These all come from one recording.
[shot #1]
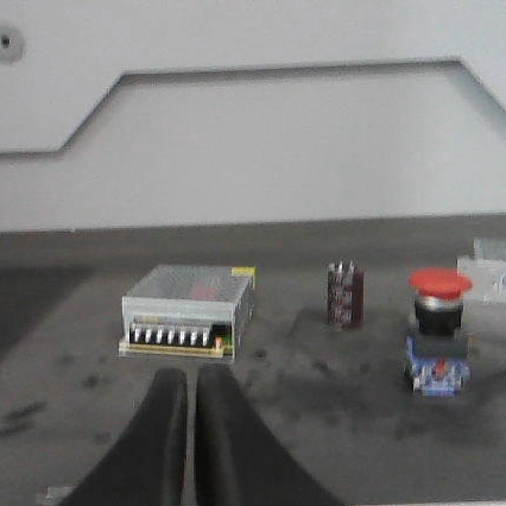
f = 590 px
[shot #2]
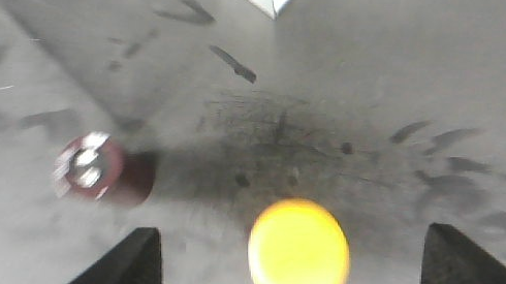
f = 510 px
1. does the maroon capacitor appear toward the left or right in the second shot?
left
